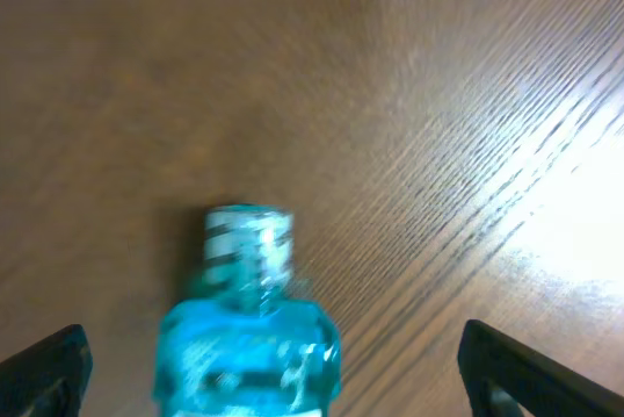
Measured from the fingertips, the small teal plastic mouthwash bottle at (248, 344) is 0.05 meters away.
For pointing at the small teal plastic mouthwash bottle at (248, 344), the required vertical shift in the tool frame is down.
